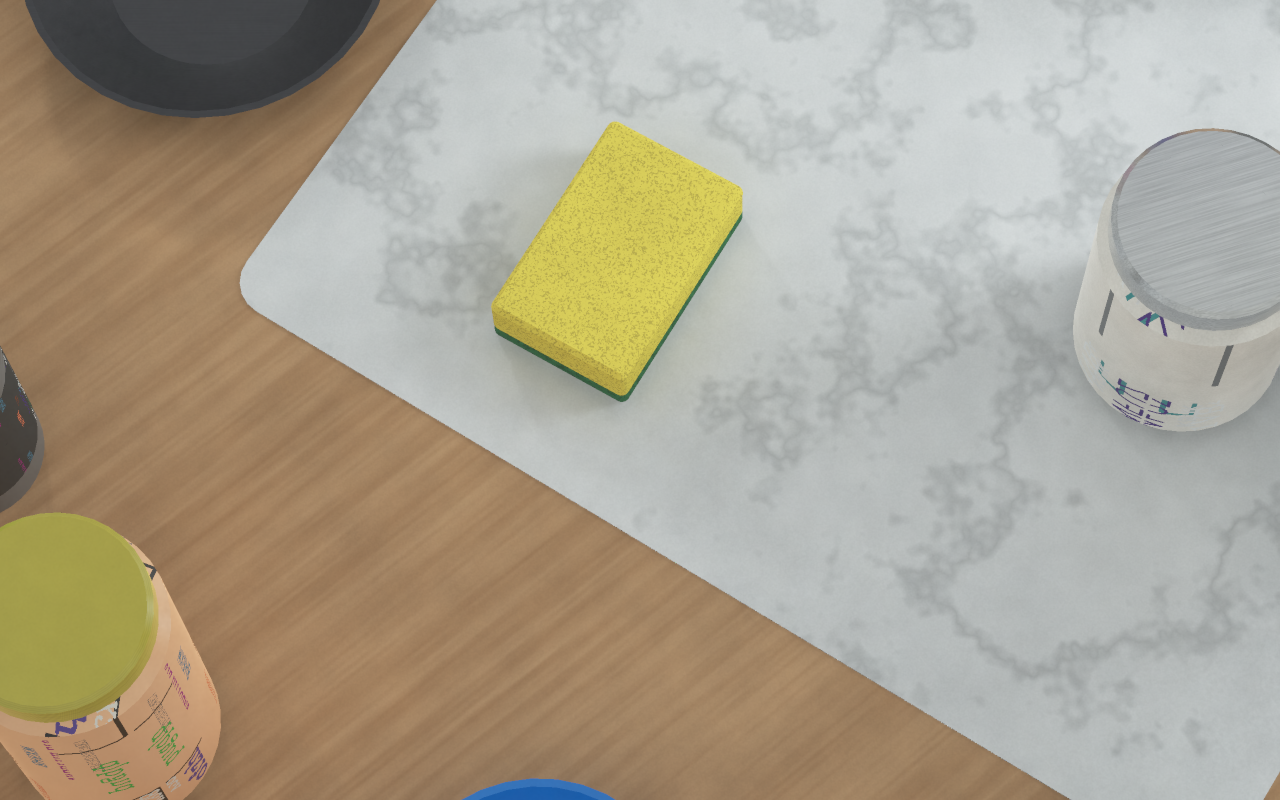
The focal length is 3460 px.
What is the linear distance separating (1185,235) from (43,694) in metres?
0.429

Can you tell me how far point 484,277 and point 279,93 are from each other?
10.8 cm

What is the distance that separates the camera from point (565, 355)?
1318mm

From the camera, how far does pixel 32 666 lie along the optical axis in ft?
3.749

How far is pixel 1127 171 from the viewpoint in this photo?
123.8 cm

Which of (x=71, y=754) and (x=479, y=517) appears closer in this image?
(x=71, y=754)

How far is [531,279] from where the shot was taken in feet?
4.338

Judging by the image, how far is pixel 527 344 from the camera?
1.332 metres

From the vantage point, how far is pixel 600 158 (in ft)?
4.394

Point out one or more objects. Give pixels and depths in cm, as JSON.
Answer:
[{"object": "jar", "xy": [1185, 282], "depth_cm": 122.1}]

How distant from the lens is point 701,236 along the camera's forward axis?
1.327m

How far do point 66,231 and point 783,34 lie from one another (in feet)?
0.969

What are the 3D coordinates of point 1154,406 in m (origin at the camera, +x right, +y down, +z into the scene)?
(0.193, 0.002, 1.298)

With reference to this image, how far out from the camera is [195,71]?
1379 millimetres

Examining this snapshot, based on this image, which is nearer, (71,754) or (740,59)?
(71,754)

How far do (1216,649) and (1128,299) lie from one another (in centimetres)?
14.6

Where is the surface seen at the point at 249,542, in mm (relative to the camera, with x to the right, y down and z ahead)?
(-148, 54, 1317)
